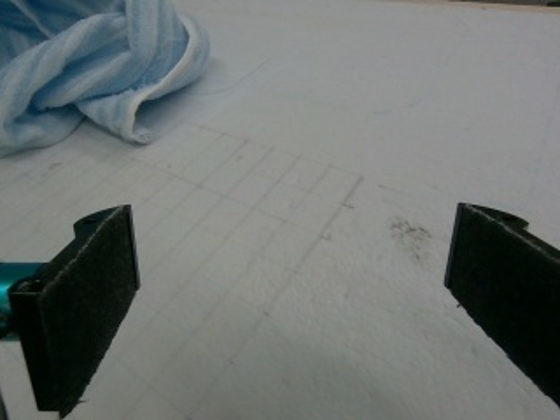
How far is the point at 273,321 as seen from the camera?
6.01 inches

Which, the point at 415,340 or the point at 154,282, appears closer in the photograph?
the point at 415,340

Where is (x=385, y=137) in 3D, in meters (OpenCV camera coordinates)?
(0.063, -0.043, 0.232)

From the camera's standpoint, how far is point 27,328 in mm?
60

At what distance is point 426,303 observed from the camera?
0.501 ft

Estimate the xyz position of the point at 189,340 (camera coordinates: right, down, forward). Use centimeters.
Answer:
(-3.6, 5.2, 14.9)

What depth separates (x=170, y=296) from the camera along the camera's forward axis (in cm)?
16.4

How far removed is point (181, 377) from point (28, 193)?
16.3 cm

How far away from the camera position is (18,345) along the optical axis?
151 mm

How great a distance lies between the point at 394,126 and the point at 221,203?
0.12 m

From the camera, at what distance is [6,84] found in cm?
22.9

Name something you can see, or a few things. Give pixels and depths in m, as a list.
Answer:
- towel [48, 60]: 0.230 m

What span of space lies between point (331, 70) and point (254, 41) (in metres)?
0.10

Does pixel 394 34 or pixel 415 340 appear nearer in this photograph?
pixel 415 340

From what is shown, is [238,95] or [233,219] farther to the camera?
[238,95]

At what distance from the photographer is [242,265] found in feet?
0.57

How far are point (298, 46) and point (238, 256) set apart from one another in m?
0.23

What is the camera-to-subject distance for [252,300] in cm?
16.0
